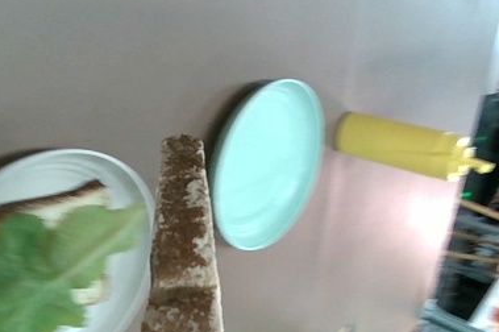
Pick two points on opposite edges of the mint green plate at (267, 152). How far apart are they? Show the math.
True span ~ 19.7 cm
Edge pixels: (240, 248), (289, 79)
Apparent span = sqrt((289 - 240)**2 + (248 - 79)**2) = 176 px
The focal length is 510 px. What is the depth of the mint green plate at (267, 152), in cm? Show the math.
Depth = focal length * true span / apparent span = 510 * 19.7 / 176 = 57.1 cm
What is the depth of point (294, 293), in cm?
78.4
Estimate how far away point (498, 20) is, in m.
1.252
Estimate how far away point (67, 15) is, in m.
0.361
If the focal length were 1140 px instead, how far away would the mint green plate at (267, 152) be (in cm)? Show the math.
Depth = focal length * true span / apparent span = 1140 * 19.7 / 176 = 127.6 cm
